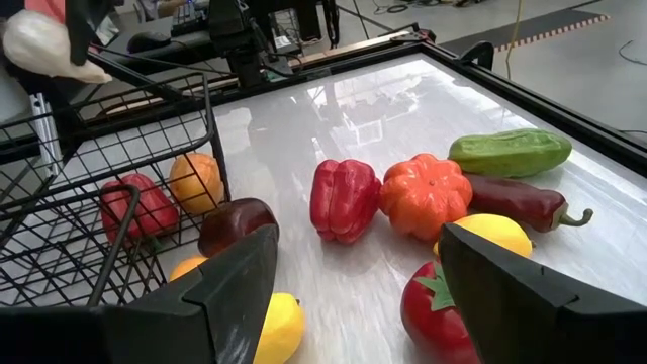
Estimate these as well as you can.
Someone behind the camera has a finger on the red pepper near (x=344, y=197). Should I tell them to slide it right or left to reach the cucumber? right
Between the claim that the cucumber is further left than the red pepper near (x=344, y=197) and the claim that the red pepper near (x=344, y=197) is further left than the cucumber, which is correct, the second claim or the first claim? the second claim
